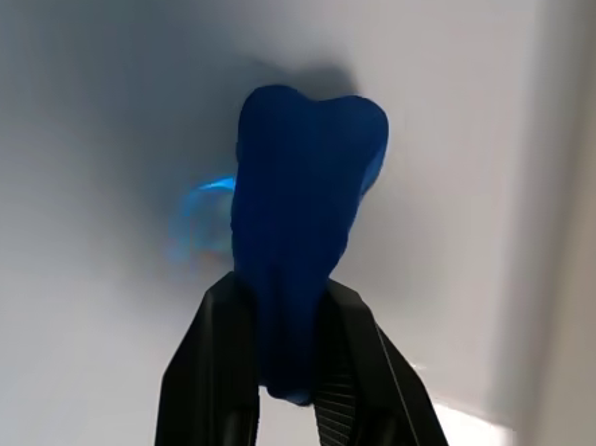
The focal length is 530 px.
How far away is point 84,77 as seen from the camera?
0.143m

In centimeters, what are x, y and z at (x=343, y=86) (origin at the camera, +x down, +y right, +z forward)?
(-4.0, 1.3, 15.9)

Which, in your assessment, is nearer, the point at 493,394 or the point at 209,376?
the point at 209,376

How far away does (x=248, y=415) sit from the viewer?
8.5 cm

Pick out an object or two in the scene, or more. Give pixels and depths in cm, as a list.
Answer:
- small bright blue eraser block [303, 212]: 12.0 cm

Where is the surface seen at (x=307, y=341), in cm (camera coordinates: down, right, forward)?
(2.7, 0.2, 11.7)

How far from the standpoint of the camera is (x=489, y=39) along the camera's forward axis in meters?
0.167

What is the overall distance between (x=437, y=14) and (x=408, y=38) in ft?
0.036

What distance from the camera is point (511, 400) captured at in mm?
213

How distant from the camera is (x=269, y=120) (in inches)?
4.84

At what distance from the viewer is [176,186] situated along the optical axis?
15.8cm

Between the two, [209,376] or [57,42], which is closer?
[209,376]

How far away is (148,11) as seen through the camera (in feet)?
0.465

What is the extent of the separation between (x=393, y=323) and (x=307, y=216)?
83mm

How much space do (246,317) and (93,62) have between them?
85mm

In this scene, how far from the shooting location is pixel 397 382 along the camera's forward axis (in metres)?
0.095

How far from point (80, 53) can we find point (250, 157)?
0.194 ft

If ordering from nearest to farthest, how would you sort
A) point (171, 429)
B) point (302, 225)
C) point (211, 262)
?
point (171, 429)
point (302, 225)
point (211, 262)
